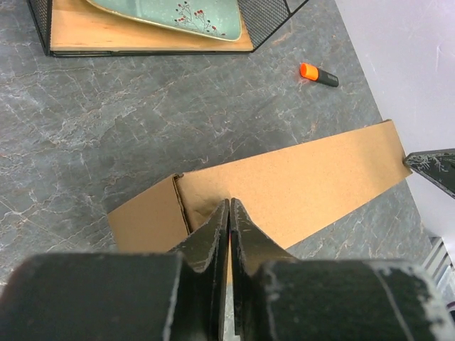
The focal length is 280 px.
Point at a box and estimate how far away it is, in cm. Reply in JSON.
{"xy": [294, 190], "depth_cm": 18.5}
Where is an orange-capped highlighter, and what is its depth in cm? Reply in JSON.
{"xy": [308, 71], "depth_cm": 51.5}
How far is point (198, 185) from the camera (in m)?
0.148
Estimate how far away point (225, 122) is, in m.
0.398
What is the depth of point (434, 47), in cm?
58.5
